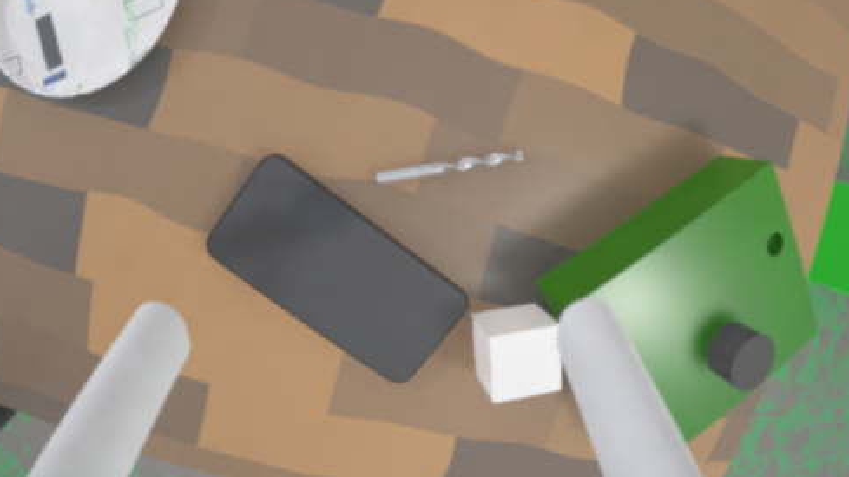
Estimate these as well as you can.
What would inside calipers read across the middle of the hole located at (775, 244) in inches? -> 0.6
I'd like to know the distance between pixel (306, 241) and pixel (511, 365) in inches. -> 5.4
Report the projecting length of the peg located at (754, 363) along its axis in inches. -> 1.1
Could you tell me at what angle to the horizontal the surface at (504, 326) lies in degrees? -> 89
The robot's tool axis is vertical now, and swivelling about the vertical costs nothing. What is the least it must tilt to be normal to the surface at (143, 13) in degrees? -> 1
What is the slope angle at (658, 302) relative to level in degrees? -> 0
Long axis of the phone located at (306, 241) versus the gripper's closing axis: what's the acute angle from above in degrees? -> 39
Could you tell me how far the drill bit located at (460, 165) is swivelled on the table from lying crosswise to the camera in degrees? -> 9
